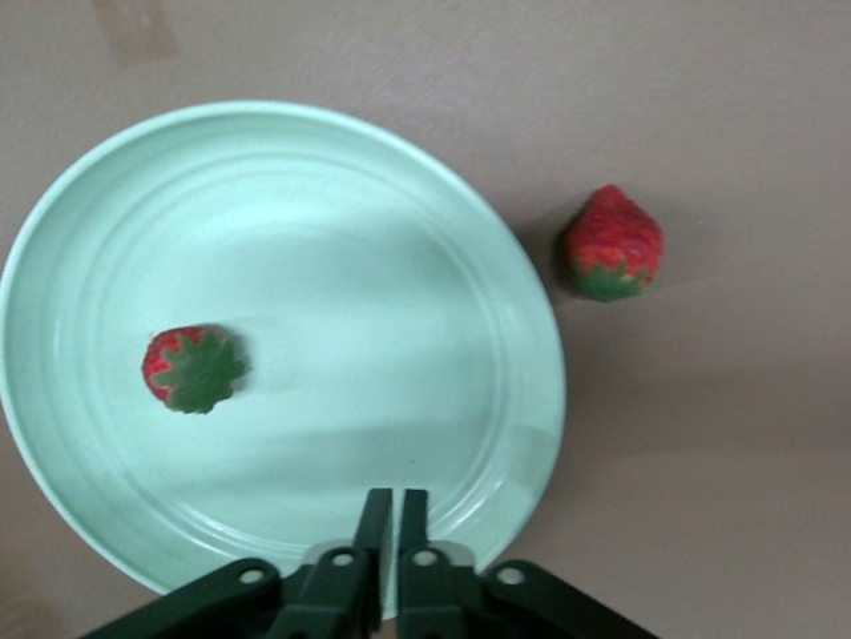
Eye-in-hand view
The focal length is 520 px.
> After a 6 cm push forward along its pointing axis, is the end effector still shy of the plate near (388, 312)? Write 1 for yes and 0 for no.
0
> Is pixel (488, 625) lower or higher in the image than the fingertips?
lower
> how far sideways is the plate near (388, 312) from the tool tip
left 0.5 cm
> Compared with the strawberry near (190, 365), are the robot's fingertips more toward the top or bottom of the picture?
bottom
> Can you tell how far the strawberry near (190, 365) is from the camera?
18.1 cm
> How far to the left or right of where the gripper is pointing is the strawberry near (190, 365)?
left 7.4 cm
